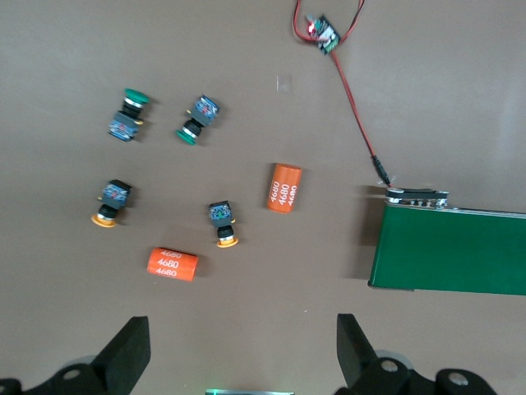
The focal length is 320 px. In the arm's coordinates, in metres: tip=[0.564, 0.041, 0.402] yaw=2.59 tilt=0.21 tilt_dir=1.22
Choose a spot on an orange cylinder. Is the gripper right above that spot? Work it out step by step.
Orange cylinder: pixel (288, 174)
Going straight down, the gripper lands at: (248, 168)
Offset right in the picture ≈ 0.065 m
Offset up in the picture ≈ -0.005 m
Picture right, in the arm's axes = (cos(yaw), sin(yaw)) = (cos(2.59), sin(2.59)) = (-0.852, 0.524)
Picture up, in the arm's axes = (-sin(yaw), cos(yaw)) = (-0.524, -0.852)
Move = offset right * picture right + offset up * picture up = 0.065 * (-0.852, 0.524) + (-0.005) * (-0.524, -0.852) = (-0.053, 0.038) m
Target = tip + move = (0.564, 0.041) + (-0.053, 0.038) = (0.511, 0.079) m
Length of the move = sqrt((-0.053)^2 + 0.038^2) = 0.065 m
Lined up (within 0.02 m)? 0.065 >= 0.02, so no
